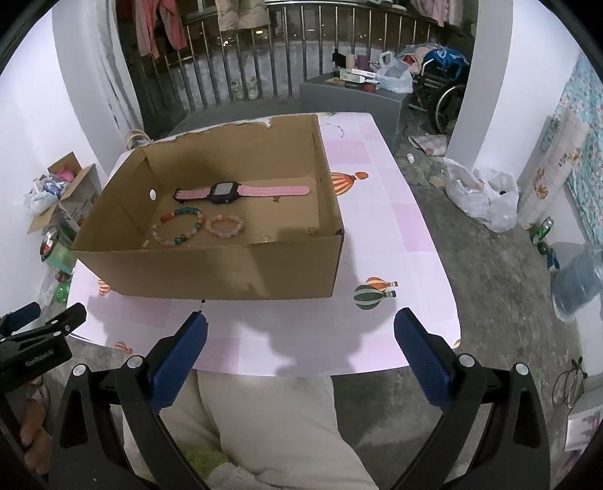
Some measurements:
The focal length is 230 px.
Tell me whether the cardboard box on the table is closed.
No, it's open.
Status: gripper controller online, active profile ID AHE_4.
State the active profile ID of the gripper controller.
AHE_4
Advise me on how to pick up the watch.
Grip it gently by the strap, avoiding the face.
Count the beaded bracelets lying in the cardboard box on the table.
There are two beaded bracelets in the box.
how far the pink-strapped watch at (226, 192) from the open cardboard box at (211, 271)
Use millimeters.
roughly 185 millimeters
